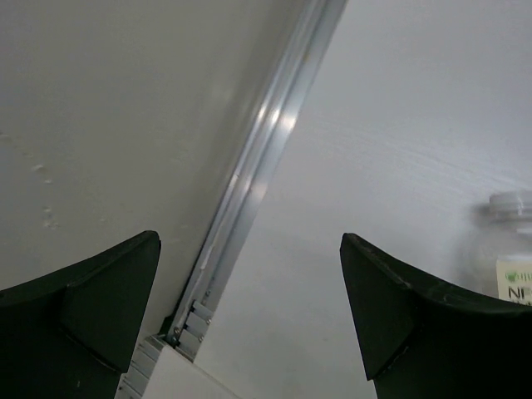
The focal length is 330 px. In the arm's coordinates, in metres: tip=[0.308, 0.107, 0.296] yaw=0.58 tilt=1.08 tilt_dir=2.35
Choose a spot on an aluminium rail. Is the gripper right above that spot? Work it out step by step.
Aluminium rail: pixel (266, 158)
Spot straight below the gripper: (335, 250)
Error right in the picture ≈ -0.103 m
Error up in the picture ≈ 0.139 m
Picture right, in the arm's axes = (cos(yaw), sin(yaw)) = (cos(0.58), sin(0.58)) = (0.836, 0.548)
Picture up, in the arm's axes = (-sin(yaw), cos(yaw)) = (-0.548, 0.836)
Move = error right × picture right + error up × picture up = -0.103 × (0.836, 0.548) + 0.139 × (-0.548, 0.836) = (-0.162, 0.060) m
Target = tip + move = (0.308, 0.107) + (-0.162, 0.060) = (0.146, 0.167) m
Distance to move = √((-0.162)² + 0.060²) = 0.173 m
Lined up (within 0.02 m)? 0.173 ≥ 0.02, so no
